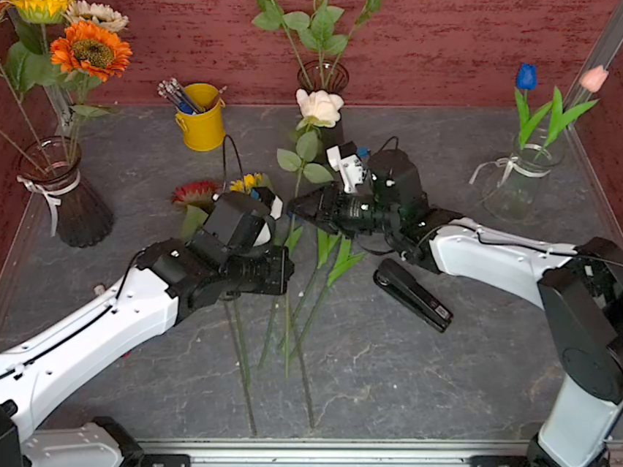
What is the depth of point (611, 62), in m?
1.127
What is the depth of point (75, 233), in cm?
98.5
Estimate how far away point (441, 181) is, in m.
1.105
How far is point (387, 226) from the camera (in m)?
0.732
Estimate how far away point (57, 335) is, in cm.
47.4
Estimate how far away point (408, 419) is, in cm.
81.8
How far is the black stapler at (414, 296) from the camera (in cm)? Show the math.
Opposite edges: (379, 267), (450, 326)
True size ≈ 15.2 cm
Size in the image = √((450 − 379)² + (326 − 267)²) = 92 px
Focal length ≈ 530 px
Distance = focal length × true size / size in the image = 530 × 15.2 / 92 = 87.6 cm
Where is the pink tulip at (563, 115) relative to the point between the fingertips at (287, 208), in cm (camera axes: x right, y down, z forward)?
47.8, -15.7, 5.6
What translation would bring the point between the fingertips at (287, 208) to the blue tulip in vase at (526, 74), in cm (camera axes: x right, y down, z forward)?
40.1, -22.4, 2.6
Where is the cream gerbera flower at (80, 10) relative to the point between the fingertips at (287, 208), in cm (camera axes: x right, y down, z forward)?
-31.2, -30.5, -6.3
